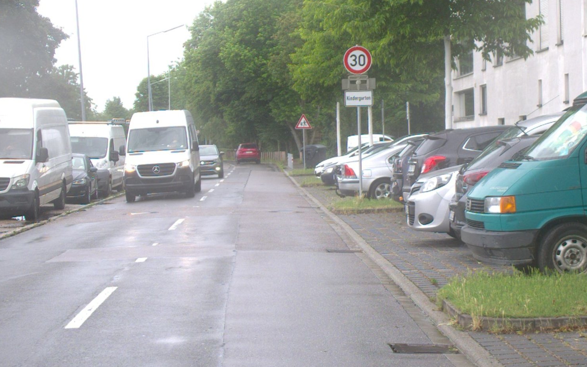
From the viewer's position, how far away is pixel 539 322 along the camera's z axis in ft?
33.8

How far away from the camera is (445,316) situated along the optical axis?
11.4m

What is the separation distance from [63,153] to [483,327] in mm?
23190

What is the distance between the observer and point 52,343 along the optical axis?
10001 mm

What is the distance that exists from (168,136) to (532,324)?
30.7m

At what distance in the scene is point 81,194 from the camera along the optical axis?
38.6 meters

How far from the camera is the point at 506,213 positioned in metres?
13.0

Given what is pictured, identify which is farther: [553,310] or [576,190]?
[576,190]

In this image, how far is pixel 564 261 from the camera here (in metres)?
12.7

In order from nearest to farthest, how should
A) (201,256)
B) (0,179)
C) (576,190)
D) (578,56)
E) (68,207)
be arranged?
(576,190) → (201,256) → (0,179) → (68,207) → (578,56)

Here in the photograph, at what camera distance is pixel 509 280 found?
12.3m

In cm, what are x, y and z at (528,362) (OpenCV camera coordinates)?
(156, 118, 901)

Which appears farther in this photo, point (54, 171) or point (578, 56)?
point (578, 56)

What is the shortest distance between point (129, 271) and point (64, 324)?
14.7 feet

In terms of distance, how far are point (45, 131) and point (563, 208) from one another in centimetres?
1982

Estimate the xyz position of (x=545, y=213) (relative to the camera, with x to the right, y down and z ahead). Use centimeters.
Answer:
(238, 28, 1282)

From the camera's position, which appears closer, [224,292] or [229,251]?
[224,292]

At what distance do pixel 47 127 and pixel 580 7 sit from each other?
18.4 metres

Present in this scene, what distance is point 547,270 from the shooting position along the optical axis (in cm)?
1227

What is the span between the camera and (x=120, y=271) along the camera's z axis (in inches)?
607

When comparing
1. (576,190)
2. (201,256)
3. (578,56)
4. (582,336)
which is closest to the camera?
(582,336)

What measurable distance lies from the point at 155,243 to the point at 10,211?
13.0 meters

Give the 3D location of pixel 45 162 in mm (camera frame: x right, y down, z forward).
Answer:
(-5565, -469, 30254)
